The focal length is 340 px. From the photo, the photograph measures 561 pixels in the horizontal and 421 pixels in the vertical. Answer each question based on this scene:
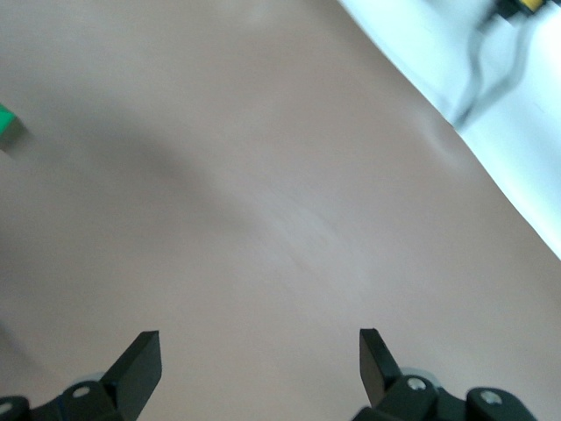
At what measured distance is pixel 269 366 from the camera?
46.1 cm

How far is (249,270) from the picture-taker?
443 mm

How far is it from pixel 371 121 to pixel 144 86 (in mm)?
286

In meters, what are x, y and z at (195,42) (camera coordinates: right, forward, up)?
(-0.105, 0.403, 0.203)

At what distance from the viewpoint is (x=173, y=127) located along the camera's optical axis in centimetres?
41.0

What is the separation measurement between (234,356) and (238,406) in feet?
0.241

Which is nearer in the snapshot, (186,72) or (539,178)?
(186,72)

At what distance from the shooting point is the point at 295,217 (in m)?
0.444

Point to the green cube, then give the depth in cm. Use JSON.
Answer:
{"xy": [7, 123], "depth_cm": 38.2}

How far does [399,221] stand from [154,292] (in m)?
0.336

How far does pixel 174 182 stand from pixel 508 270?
0.493 metres

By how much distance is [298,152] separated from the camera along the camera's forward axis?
1.430 ft

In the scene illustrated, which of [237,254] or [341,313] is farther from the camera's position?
[341,313]

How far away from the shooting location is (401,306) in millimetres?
482

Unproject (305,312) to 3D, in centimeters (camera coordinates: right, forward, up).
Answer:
(3.1, 46.1, -13.7)

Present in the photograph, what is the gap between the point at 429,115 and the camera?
45.7 centimetres

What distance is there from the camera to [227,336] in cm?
44.7

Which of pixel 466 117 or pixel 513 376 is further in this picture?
pixel 513 376
